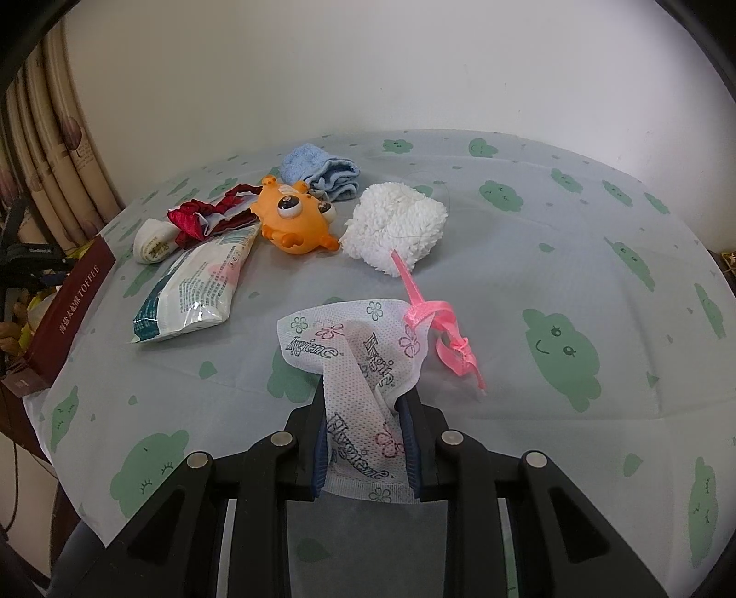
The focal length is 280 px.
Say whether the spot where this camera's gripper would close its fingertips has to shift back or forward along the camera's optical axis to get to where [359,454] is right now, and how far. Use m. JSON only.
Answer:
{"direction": "back", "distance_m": 0.038}

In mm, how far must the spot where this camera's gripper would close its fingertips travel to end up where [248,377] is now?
66

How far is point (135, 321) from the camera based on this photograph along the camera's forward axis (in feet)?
0.509

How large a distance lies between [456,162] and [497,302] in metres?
0.244

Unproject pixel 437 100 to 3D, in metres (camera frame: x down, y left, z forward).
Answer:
(-0.346, -0.115, 0.356)

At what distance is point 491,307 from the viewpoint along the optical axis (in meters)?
0.150

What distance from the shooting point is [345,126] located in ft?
1.399

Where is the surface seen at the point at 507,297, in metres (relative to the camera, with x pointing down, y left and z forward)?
(-0.009, -0.084, 0.154)

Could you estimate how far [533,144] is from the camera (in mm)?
338

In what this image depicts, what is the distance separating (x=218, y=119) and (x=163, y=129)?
0.193m

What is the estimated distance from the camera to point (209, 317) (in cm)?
14.9

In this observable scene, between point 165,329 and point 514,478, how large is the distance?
19.7 centimetres

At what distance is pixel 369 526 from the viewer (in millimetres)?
86

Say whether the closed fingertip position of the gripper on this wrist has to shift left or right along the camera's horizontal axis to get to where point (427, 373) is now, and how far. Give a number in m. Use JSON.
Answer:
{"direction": "right", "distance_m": 0.028}

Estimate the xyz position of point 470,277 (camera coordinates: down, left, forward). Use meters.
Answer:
(-0.023, -0.065, 0.169)

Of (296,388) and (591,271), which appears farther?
(591,271)

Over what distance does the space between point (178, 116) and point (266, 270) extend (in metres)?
0.598

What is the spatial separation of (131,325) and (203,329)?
0.104 meters

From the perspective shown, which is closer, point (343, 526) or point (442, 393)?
point (343, 526)

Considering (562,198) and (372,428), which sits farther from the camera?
(562,198)

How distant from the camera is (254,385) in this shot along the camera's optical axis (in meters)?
0.137

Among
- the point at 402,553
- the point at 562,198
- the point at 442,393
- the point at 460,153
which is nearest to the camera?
the point at 402,553

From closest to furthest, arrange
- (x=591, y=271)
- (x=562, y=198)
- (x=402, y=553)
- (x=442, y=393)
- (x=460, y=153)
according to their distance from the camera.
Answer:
1. (x=402, y=553)
2. (x=442, y=393)
3. (x=591, y=271)
4. (x=562, y=198)
5. (x=460, y=153)

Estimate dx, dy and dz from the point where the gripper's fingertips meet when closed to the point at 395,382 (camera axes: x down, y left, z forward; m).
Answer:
(-0.008, -0.011, -0.017)

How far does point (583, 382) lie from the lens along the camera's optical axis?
11.0 centimetres

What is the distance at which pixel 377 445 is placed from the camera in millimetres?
93

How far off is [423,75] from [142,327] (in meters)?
0.491
